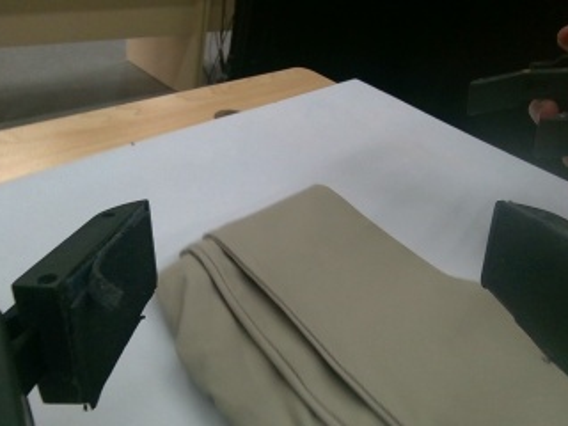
The camera is separated from the surface at x=176, y=348 by 20.4 cm.
From the camera's viewpoint, the farther of the surface at x=103, y=93 and the surface at x=261, y=162 is the surface at x=103, y=93.
Relative to the camera, the surface at x=423, y=389 sits at a depth of 21.7 cm.
Taking the surface at x=77, y=359 as the reference, the surface at x=425, y=260 is farther away by 24.4 cm.
Measured in 3D, the distance from the surface at x=423, y=389 to the surface at x=261, y=162 is 23.1 cm.
The scene depth at the surface at x=281, y=201 is 32.2 cm.
